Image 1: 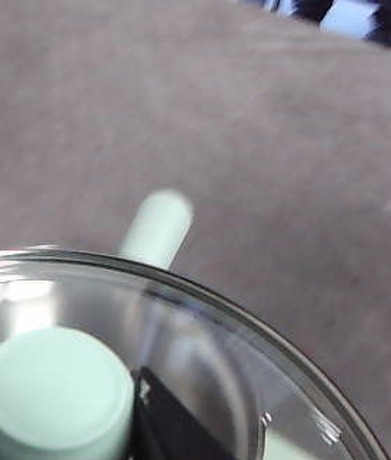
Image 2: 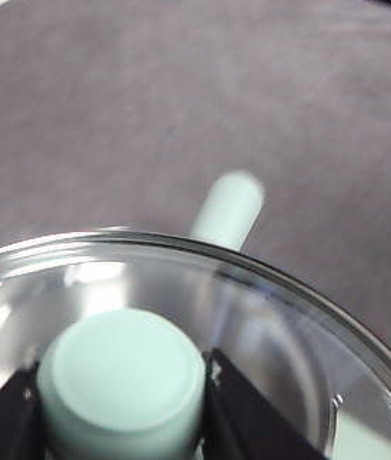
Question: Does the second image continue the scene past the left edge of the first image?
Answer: Yes.

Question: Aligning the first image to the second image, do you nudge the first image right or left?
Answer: Right.

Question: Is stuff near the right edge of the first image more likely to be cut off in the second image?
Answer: Yes.

